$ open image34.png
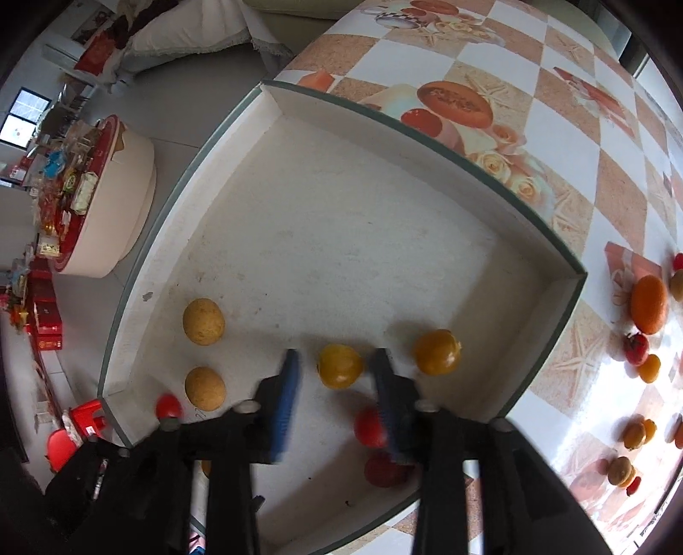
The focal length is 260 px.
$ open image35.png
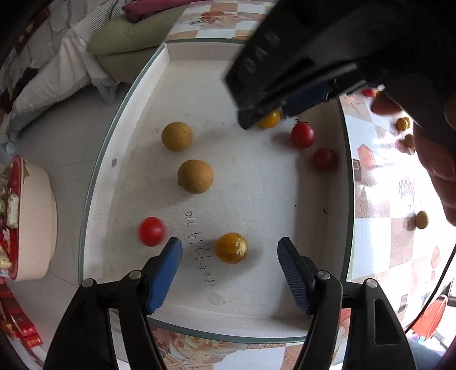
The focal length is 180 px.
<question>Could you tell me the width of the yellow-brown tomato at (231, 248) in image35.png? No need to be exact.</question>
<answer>2 cm</answer>
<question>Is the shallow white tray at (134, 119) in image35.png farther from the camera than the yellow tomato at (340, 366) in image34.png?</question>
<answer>yep</answer>
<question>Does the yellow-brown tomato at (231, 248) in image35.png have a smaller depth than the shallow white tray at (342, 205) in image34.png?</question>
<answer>yep</answer>
